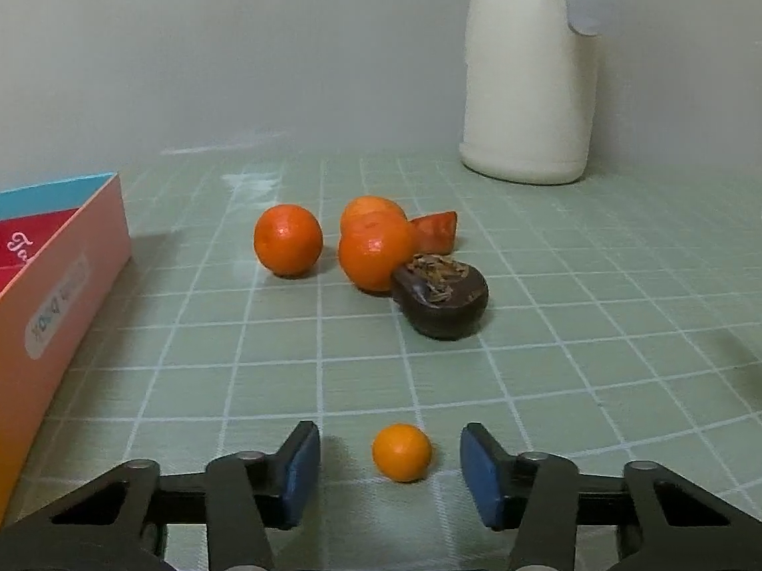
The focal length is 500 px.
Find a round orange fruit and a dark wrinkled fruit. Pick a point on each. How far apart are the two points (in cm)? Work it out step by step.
Round orange fruit: at (379, 241), depth: about 24.3 cm
Dark wrinkled fruit: at (442, 295), depth: about 21.6 cm
Gap in the image plane: about 3.9 cm
Depth gap = 24.3 - 21.6 = 2.7 cm
Straight-line distance = sqrt(gap in the image plane^2 + depth gap^2) = sqrt(3.9^2 + 2.7^2) = 4.7 cm
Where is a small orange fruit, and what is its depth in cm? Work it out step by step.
Position in the image: (286, 238)
Edge pixels: (288, 204), (288, 276)
Size in the image = 276 - 204 = 72 px
Actual size: about 4.0 cm
Distance from the camera = focal length * actual size / size in the image = 500 * 4.0 / 72 = 27.8 cm
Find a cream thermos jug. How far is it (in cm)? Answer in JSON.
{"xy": [534, 16], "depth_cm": 34.5}
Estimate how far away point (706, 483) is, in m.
0.15
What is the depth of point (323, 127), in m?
0.51
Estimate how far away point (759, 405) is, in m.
0.18
